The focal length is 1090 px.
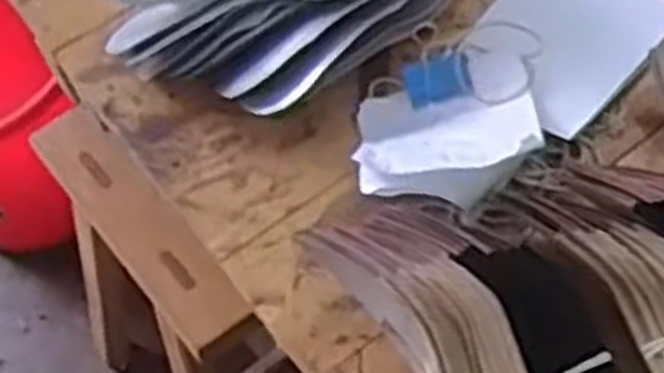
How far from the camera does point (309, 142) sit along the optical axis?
33.40 inches

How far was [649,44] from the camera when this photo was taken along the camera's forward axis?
828 mm

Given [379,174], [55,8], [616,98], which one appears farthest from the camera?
[55,8]

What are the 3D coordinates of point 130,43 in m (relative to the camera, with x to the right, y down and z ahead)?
(-0.156, -0.111, 0.873)

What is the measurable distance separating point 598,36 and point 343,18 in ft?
0.651

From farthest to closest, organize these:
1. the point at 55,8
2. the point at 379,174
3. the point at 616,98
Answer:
1. the point at 55,8
2. the point at 616,98
3. the point at 379,174

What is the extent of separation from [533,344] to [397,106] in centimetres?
25.2

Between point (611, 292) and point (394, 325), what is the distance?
0.474ft

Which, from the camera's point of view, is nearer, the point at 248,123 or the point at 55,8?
the point at 248,123

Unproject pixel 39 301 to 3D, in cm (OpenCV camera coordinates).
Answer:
(-41.2, 16.4, 157.0)

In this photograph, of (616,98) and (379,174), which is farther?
(616,98)

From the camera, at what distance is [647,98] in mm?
826

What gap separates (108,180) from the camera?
1.146m

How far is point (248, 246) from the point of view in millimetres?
815

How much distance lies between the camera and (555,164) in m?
0.797

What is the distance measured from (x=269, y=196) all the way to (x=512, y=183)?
185mm

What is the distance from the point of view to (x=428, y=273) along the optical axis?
69.6 centimetres

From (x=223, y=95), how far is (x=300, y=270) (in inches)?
5.83

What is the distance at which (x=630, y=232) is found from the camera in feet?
2.275

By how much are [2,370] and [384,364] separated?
3.142ft

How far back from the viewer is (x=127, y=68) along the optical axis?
2.898 ft

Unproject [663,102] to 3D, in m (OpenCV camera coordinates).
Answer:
(0.250, -0.064, 0.811)
